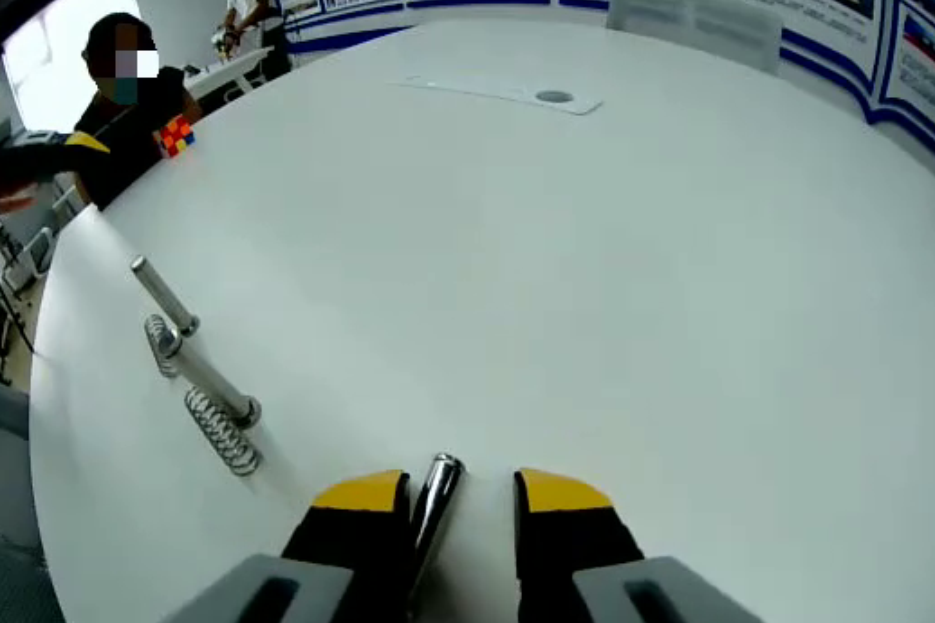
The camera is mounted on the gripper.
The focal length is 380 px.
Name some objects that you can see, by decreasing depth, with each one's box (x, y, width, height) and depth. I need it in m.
colorful puzzle cube: [157, 116, 38, 41], 0.455 m
white plastic strip: [393, 76, 210, 40], 0.345 m
shiny metal rod: [130, 255, 70, 81], 0.185 m
metal spring: [144, 314, 35, 63], 0.183 m
metal spring: [184, 386, 76, 91], 0.135 m
shiny metal rod: [410, 453, 54, 147], 0.115 m
shiny metal rod: [159, 329, 101, 101], 0.106 m

